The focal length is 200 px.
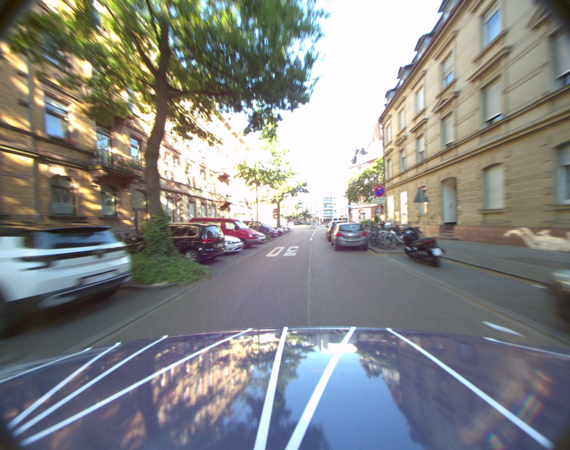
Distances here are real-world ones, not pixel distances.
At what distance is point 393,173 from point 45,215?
952 inches

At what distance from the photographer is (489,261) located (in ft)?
21.8

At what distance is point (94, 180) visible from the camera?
35.1ft

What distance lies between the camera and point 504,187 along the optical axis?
8.61 meters

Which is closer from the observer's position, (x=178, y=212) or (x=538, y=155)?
(x=538, y=155)

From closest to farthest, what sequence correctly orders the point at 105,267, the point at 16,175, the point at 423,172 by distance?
1. the point at 105,267
2. the point at 16,175
3. the point at 423,172

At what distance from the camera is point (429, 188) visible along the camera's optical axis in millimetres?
14011

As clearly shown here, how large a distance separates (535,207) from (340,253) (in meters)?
7.45

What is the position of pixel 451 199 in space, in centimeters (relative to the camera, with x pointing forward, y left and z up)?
(1276, -1055, 177)

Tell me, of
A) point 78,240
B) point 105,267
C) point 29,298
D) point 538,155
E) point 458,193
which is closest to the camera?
point 29,298

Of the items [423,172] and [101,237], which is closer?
[101,237]

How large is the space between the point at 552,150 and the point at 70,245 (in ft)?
44.4

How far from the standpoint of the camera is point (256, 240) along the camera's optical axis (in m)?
13.1

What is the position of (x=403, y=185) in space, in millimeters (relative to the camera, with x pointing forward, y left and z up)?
(17716, -10374, 3684)

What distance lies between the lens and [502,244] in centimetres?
865

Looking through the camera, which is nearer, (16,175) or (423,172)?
(16,175)

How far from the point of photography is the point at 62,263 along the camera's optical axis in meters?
3.10

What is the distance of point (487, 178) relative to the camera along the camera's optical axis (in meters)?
9.68

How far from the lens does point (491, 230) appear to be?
921 cm

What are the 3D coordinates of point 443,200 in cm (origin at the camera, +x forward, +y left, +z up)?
(1273, -1002, 173)

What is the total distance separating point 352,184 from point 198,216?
1163 inches

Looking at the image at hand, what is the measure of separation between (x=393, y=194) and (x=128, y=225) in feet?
72.9

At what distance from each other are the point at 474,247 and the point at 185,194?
68.5 feet
